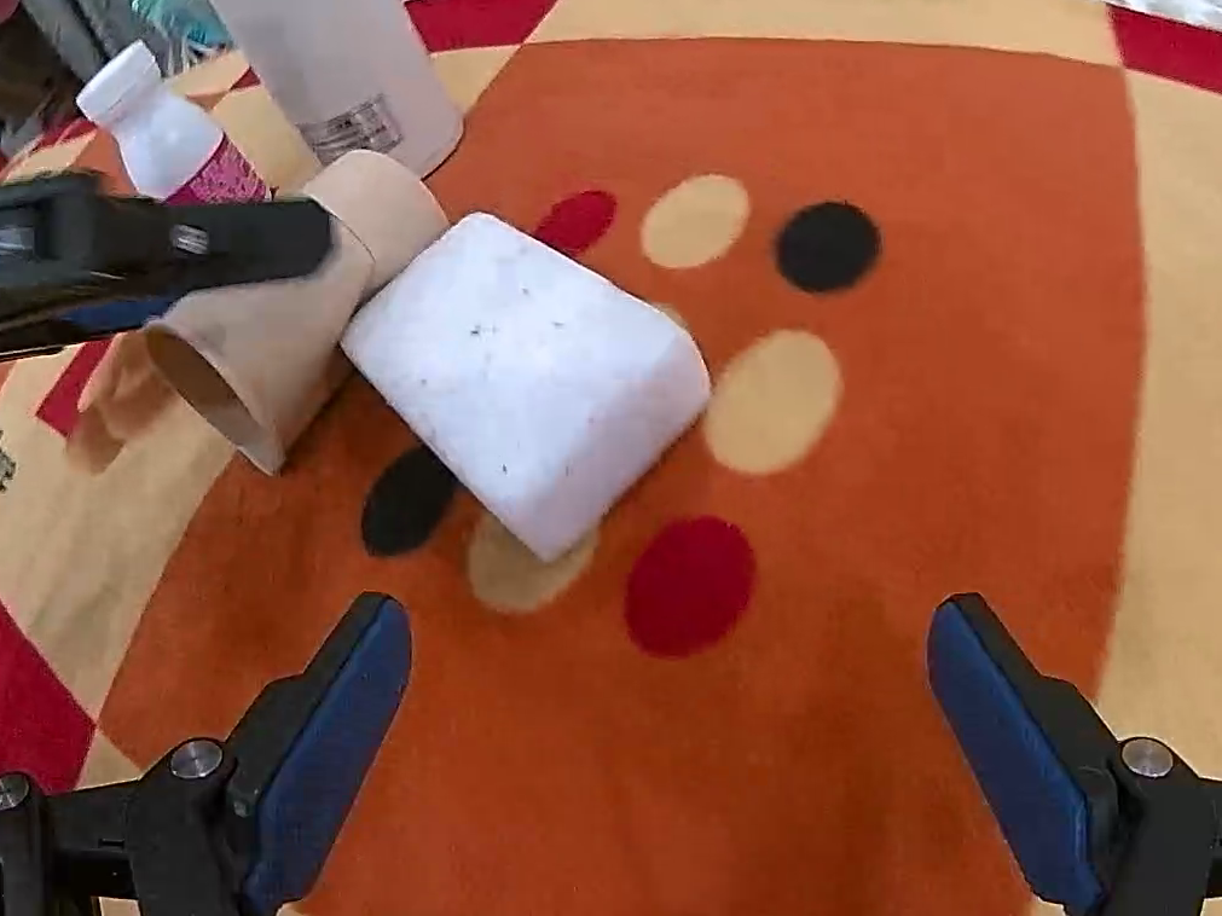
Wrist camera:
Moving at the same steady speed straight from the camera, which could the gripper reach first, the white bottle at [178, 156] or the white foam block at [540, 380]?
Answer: the white foam block
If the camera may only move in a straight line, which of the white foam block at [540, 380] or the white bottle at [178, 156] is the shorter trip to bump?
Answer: the white foam block
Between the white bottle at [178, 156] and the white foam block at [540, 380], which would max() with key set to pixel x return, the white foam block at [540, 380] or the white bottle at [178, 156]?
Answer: the white foam block
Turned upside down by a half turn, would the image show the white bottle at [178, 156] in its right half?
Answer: yes
